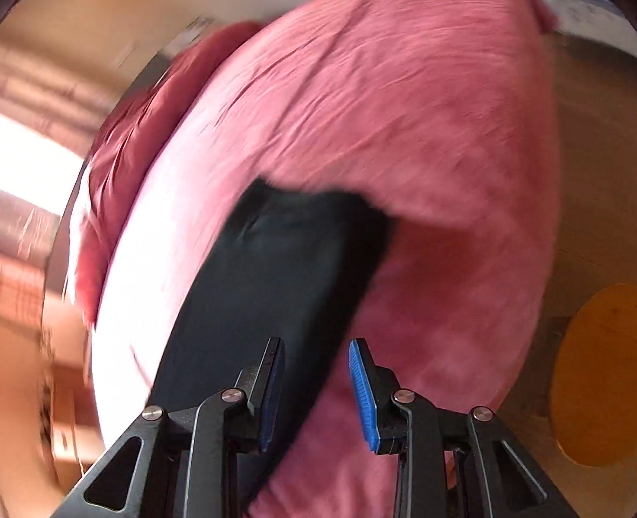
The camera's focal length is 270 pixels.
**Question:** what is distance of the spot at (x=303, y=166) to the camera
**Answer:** approx. 23.6 cm

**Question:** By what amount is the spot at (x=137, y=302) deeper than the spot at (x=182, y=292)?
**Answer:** approx. 12.6 cm

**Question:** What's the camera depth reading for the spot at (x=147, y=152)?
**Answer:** approx. 88.9 cm

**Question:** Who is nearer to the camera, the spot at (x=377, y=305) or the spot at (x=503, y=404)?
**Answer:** the spot at (x=503, y=404)

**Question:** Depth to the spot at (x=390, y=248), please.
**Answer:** approx. 15.7 cm

